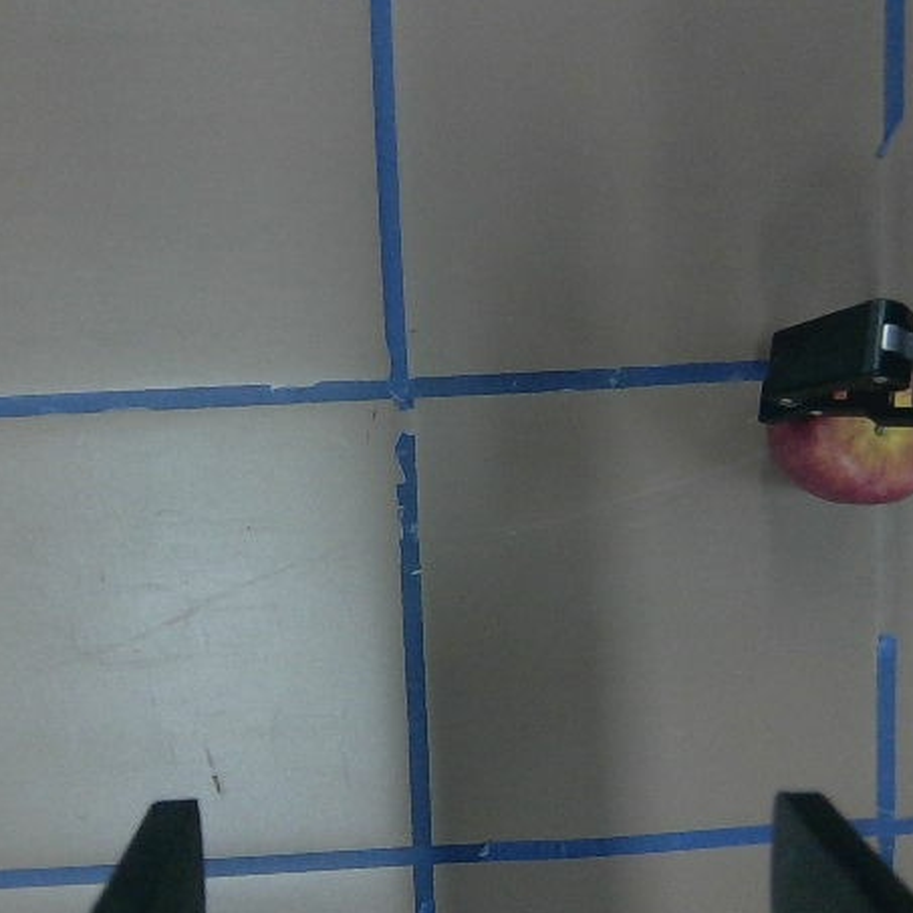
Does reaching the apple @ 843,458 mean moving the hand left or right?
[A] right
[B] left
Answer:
[A]
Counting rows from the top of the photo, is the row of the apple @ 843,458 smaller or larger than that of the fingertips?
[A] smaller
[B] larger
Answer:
[A]
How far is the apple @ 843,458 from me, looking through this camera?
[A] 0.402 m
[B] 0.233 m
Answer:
[A]
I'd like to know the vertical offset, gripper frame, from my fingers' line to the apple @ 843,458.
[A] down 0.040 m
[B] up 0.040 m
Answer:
[B]
